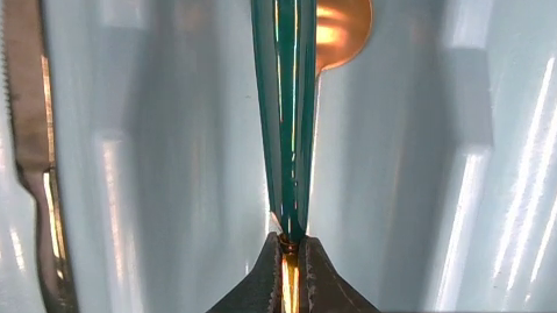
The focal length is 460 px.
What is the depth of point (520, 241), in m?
0.243
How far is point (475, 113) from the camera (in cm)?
16.0
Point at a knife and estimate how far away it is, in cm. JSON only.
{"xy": [31, 136], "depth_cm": 21.0}
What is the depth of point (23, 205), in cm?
22.4
